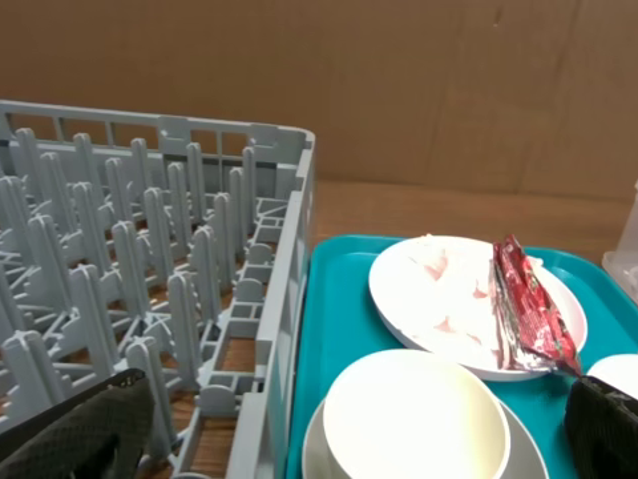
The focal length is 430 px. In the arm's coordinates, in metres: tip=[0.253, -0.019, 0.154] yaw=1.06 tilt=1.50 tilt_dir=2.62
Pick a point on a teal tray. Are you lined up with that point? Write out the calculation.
Teal tray: at (343, 330)
Going straight down, the gripper lands: below the image
Error right in the image ~ 0.007 m
Error up in the image ~ 0.201 m
Image right, in the arm's axes = (cos(yaw), sin(yaw)) = (cos(1.06), sin(1.06)) = (0.489, 0.872)
Image up, in the arm's axes = (-sin(yaw), cos(yaw)) = (-0.872, 0.489)
Move = error right * image right + error up * image up = 0.007 * (0.489, 0.872) + 0.201 * (-0.872, 0.489) = (-0.172, 0.104) m
Goal = tip + move = (0.253, -0.019) + (-0.172, 0.104) = (0.081, 0.085) m
Length of the move = sqrt((-0.172)**2 + 0.104**2) = 0.201 m
Lined up (within 0.02 m)? 0.201 >= 0.02, so no
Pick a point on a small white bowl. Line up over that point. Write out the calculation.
Small white bowl: at (415, 423)
Going straight down, the gripper lands: below the image
Error right in the image ~ 0.034 m
Error up in the image ~ 0.054 m
Image right, in the arm's axes = (cos(yaw), sin(yaw)) = (cos(1.06), sin(1.06)) = (0.489, 0.872)
Image up, in the arm's axes = (-sin(yaw), cos(yaw)) = (-0.872, 0.489)
Move = error right * image right + error up * image up = 0.034 * (0.489, 0.872) + 0.054 * (-0.872, 0.489) = (-0.030, 0.056) m
Goal = tip + move = (0.253, -0.019) + (-0.030, 0.056) = (0.223, 0.037) m
Length of the move = sqrt((-0.030)**2 + 0.056**2) = 0.064 m
Lined up before moving (within 0.02 m)? 0.064 >= 0.02, so no
